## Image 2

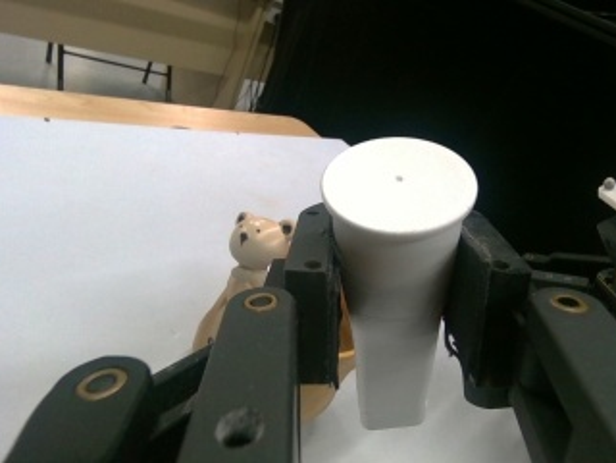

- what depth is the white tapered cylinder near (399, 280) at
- Its depth is about 3.4 inches.
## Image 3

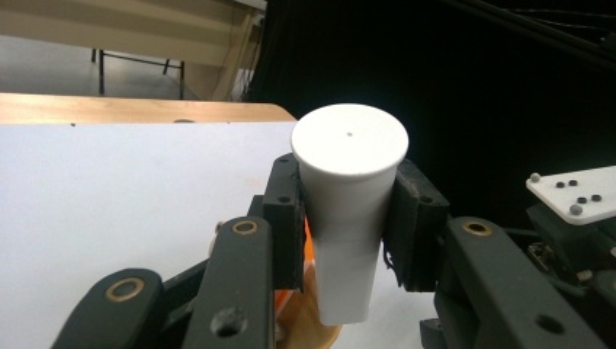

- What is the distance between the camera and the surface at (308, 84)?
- Around 54.3 inches.
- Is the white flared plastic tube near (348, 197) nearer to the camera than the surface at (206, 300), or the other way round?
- Closer: the surface at (206, 300)
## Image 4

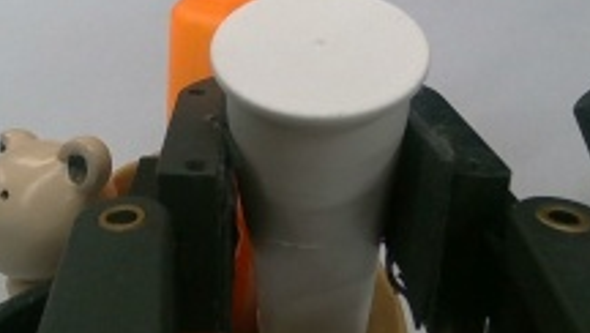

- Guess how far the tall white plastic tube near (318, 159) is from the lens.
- About 3.2 inches.
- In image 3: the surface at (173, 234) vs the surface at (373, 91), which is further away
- The surface at (373, 91) lies farther out.
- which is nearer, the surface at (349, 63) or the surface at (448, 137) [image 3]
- Pretty sure it's the surface at (448, 137).
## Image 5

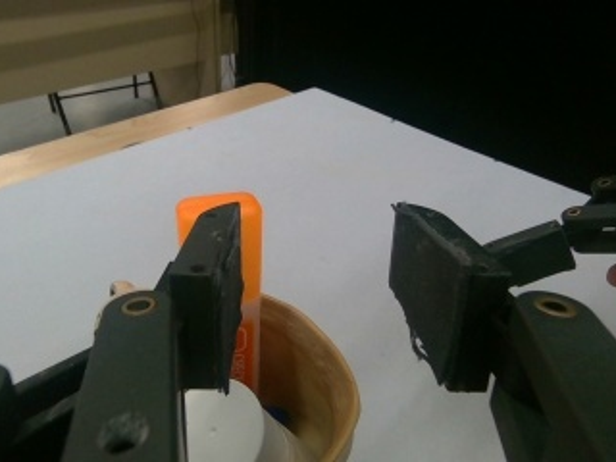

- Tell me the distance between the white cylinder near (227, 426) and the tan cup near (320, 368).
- Around 2.2 inches.
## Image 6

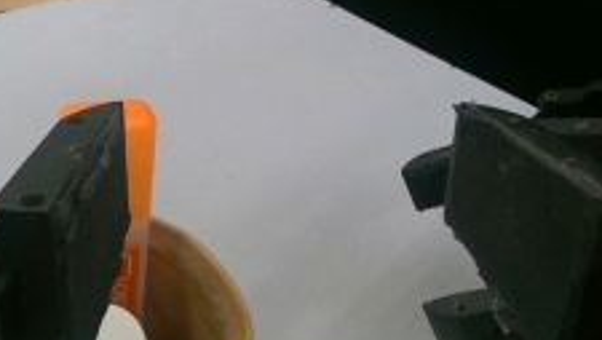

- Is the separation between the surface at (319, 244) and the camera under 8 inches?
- Nope
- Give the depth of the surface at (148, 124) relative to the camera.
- It's roughly 6.0 inches from the lens.
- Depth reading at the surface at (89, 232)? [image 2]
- 11.6 inches or so.
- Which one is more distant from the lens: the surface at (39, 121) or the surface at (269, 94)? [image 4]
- The more distant is the surface at (39, 121).
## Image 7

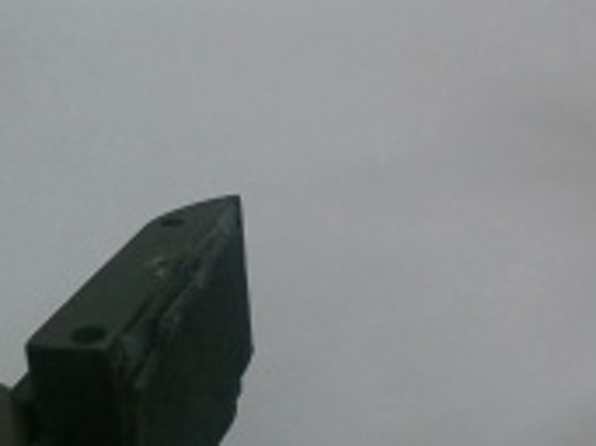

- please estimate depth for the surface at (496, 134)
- That's 10.6 inches.
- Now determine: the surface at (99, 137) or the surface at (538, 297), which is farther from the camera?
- Looks like the surface at (99, 137).
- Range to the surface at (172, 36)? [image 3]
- Close to 58.8 inches.
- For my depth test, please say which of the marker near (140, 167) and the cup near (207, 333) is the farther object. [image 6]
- It would be the cup.
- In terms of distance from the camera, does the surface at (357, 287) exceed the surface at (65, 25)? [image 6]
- Nope
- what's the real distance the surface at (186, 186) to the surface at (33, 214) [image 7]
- It comes to 1.7 inches.
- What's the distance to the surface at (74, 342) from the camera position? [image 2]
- Close to 9.0 inches.
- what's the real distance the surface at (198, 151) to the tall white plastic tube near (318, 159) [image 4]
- Around 0.6 inches, point to point.
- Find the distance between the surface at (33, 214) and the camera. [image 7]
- It's about 9.0 inches away.
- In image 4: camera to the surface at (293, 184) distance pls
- The depth is 3.3 inches.
